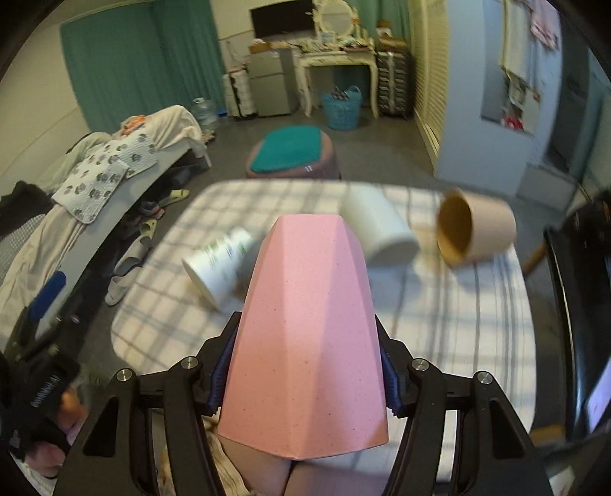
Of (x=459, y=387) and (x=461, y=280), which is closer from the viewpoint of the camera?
(x=459, y=387)

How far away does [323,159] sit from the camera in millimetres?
562

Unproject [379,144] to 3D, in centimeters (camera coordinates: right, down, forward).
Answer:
(55.5, -83.9, 156.4)

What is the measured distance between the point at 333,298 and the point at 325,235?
0.101 feet

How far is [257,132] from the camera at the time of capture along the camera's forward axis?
203.6 cm

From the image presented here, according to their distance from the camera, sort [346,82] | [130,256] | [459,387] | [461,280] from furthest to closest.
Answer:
[346,82] → [130,256] → [461,280] → [459,387]

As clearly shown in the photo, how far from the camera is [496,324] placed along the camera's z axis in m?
0.196

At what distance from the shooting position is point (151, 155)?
1.079 metres

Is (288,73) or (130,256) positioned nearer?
(130,256)

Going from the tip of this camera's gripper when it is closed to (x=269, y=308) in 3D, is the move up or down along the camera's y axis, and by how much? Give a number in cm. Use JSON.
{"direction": "up", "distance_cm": 1.7}

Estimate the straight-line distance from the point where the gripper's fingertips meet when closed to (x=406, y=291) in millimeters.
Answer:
164

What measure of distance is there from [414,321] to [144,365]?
1.083 feet

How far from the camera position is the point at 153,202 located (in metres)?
1.296

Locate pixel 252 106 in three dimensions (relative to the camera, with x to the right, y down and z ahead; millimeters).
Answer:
(-609, -1721, 2257)

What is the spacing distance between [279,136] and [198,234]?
0.491 metres

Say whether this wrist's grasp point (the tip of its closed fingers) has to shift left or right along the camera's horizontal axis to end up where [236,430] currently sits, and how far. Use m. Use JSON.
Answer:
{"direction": "left", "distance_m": 0.024}

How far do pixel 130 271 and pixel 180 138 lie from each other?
0.910 m

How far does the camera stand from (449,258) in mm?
259

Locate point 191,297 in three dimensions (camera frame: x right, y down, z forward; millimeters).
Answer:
(-153, 54, 287)

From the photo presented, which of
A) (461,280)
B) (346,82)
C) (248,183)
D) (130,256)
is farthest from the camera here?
(346,82)

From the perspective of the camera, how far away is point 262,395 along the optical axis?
0.065 meters

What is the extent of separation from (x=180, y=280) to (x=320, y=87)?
2560mm

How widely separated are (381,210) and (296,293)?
18.8cm

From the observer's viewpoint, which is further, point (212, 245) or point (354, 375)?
point (212, 245)

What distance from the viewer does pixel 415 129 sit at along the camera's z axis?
172.8cm

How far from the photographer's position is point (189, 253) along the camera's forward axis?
34.0 cm

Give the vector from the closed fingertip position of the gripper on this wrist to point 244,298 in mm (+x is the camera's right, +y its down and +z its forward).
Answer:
(-75, 14, 145)
